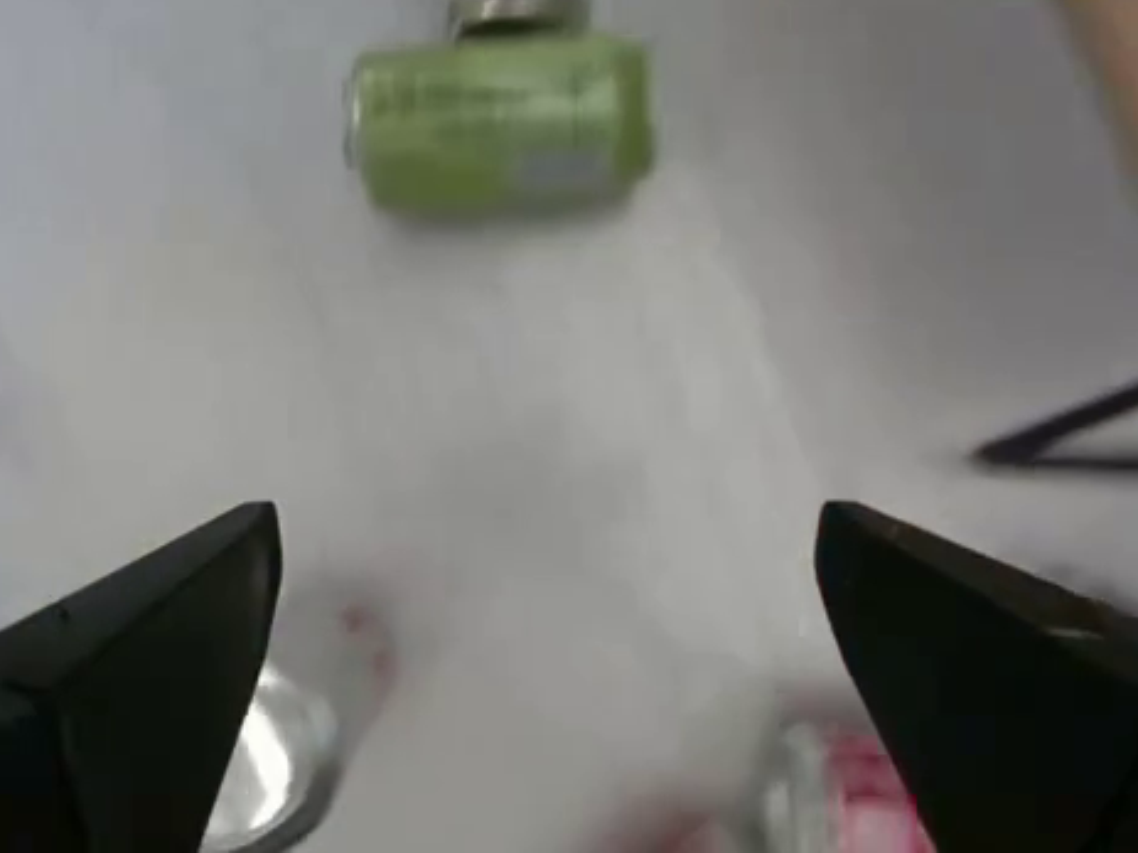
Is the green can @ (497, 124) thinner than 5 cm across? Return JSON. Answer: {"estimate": false}
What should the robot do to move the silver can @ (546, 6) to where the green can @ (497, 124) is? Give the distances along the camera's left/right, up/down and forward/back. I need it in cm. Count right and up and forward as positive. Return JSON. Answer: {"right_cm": -1.9, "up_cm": -4.9, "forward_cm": -0.6}
